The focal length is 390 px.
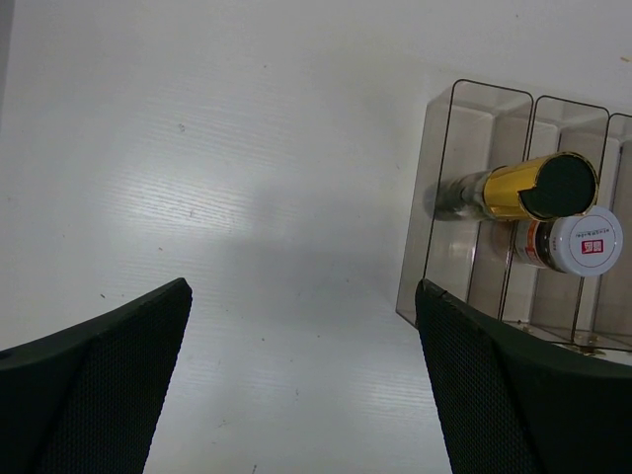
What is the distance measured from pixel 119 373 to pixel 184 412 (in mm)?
326

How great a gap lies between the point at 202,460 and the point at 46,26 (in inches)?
17.12

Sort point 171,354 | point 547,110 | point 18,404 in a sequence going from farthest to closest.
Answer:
point 547,110 → point 171,354 → point 18,404

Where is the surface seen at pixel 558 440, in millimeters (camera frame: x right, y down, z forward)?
(39, 32, 62)

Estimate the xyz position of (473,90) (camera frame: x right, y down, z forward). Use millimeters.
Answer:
(165, -158, 404)

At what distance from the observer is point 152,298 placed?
118 millimetres

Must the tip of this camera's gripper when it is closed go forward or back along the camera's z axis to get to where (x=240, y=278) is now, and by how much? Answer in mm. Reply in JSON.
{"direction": "forward", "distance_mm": 231}

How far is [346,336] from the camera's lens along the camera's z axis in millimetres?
400

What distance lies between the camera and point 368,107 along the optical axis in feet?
1.276

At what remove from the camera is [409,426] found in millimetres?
416

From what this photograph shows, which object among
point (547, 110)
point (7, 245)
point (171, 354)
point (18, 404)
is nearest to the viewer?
point (18, 404)

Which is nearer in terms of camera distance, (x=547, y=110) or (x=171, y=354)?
(x=171, y=354)

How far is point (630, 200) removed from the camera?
0.438 m

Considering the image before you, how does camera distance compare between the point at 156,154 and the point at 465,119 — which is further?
the point at 465,119

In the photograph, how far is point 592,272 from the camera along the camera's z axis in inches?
12.80

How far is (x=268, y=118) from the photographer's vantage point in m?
0.376

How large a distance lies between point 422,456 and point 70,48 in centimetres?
53.7

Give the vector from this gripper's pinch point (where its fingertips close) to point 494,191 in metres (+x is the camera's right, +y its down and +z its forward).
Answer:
(0.133, -0.052, 0.126)

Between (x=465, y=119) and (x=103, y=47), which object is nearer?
(x=103, y=47)

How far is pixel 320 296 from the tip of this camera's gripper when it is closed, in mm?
247

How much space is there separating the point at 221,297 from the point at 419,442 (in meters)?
0.265

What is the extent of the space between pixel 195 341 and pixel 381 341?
0.189 meters

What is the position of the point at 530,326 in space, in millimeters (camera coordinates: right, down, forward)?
(238, 95, 425)

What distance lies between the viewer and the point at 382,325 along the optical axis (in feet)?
1.328

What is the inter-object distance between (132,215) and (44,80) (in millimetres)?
142

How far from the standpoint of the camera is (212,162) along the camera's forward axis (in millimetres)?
371

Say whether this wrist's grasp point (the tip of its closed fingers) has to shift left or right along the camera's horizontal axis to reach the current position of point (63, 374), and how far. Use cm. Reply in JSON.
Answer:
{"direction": "left", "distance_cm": 4.4}
